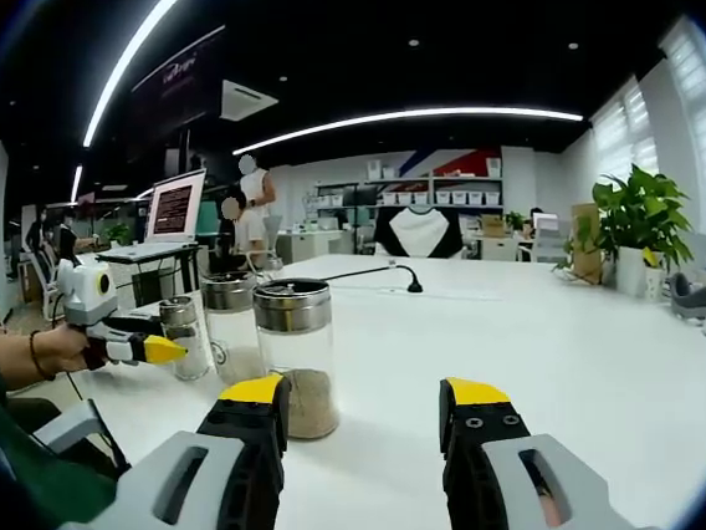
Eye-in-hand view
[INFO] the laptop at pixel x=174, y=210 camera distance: 0.75 m.
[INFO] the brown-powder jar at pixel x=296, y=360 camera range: 0.16 m.
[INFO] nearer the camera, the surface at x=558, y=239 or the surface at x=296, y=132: The surface at x=558, y=239.
